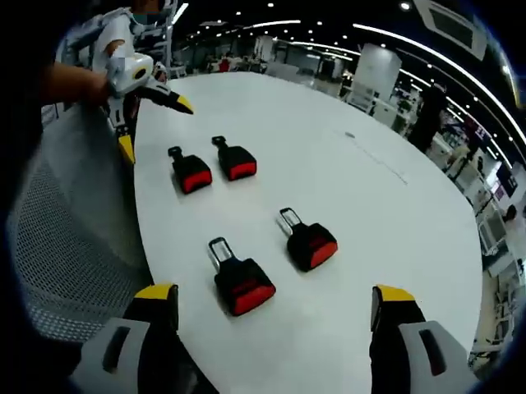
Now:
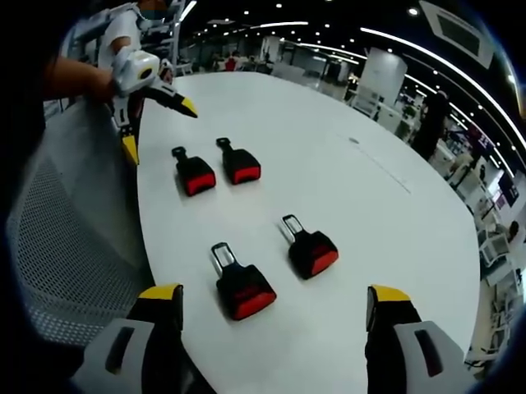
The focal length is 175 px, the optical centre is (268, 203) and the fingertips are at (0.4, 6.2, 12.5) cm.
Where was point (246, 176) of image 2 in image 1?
[243, 171]
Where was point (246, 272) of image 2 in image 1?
[244, 266]
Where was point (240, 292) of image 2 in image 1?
[238, 287]
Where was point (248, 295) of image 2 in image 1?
[247, 290]
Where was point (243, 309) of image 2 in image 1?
[242, 304]
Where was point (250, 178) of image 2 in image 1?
[246, 174]
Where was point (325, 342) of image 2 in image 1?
[327, 335]
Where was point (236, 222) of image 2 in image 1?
[233, 218]
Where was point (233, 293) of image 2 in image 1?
[231, 288]
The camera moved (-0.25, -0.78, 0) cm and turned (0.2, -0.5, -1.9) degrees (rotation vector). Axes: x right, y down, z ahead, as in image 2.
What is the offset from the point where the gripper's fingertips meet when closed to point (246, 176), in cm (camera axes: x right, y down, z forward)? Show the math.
Same point in image 1: (243, 171)
Lens distortion: small
Corrected for the turn = (243, 171) rotated by (-0.2, 0.5, 1.9) degrees = (246, 171)
Parallax in y = 171 - 176 = -5 px, too small to triangulate
Depth by eye ~ 28.4 cm
Right of the camera ~ -3.5 cm
Down from the camera ~ -4.6 cm
From the fingertips = (right, down, depth) - fingertips = (-3.5, -4.6, 28.4) - (0.4, 6.2, 12.5) = (-3.9, -10.8, 15.9) cm
Between the fingers? no
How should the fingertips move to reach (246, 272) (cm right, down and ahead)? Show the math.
Same point in image 1: (244, 266)
Lens distortion: small
Corrected for the turn = (244, 266) rotated by (-0.2, 0.5, 1.9) degrees = (243, 266)
Parallax in y = 266 - 272 = -6 px, too small to triangulate
Depth by eye ~ 17.3 cm
Right of the camera ~ -2.2 cm
Down from the camera ~ 7.2 cm
From the fingertips = (right, down, depth) - fingertips = (-2.2, 7.2, 17.3) - (0.4, 6.2, 12.5) = (-2.6, 1.0, 4.8) cm
Between the fingers? no
